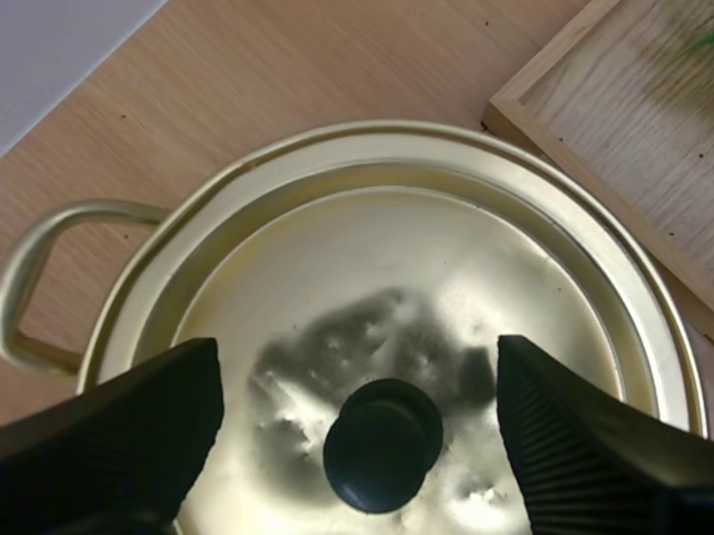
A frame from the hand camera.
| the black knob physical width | 1 in |
